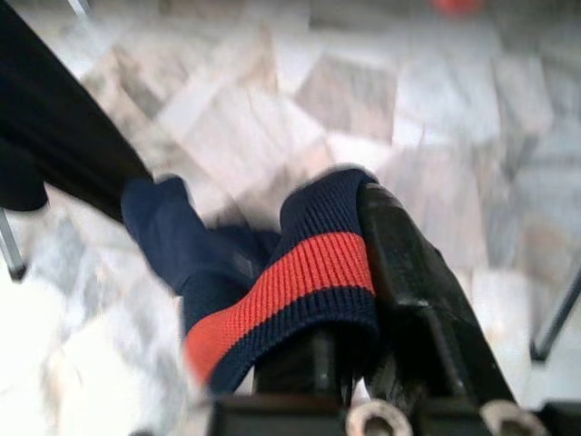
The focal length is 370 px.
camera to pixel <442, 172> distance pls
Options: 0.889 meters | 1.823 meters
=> 0.889 meters
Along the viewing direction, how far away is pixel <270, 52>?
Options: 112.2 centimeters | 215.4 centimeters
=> 112.2 centimeters
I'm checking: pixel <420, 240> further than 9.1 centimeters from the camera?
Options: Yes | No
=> No
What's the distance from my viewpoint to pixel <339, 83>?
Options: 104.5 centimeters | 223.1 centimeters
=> 104.5 centimeters
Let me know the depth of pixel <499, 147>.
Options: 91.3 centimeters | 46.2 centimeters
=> 91.3 centimeters
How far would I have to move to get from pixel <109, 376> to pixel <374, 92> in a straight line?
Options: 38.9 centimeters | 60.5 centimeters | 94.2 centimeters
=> 94.2 centimeters
